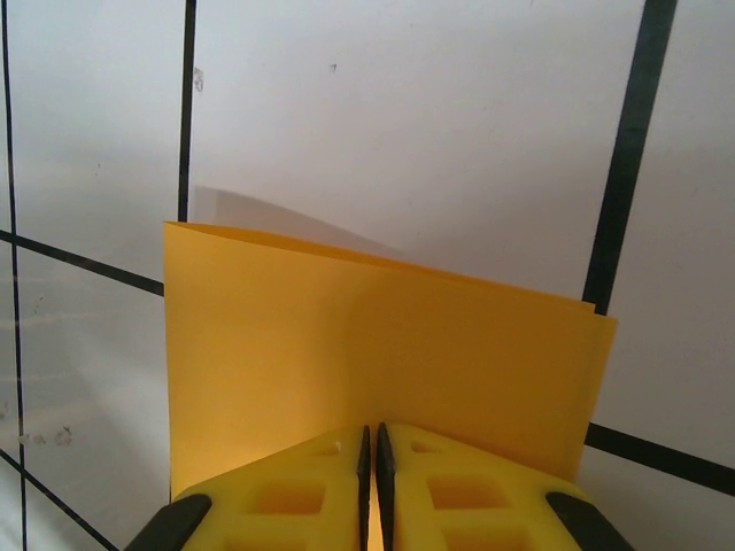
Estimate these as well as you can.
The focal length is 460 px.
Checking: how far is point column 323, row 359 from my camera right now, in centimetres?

9.8

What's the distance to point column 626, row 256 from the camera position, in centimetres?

6.8

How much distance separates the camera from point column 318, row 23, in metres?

0.091

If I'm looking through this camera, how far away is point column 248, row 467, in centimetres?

7.1

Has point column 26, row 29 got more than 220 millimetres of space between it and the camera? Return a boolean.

False

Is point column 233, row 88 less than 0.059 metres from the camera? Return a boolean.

False

